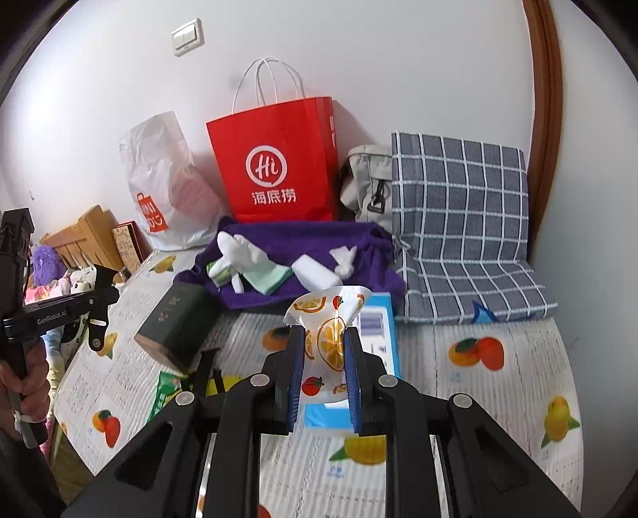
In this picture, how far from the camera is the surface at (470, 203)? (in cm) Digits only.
34.5

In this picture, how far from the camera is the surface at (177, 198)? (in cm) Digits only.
42.5

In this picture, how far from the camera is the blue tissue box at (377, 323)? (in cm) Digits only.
25.4

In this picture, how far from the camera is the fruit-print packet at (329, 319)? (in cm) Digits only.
12.6

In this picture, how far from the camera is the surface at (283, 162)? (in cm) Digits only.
41.9

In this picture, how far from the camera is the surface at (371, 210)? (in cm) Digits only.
44.0

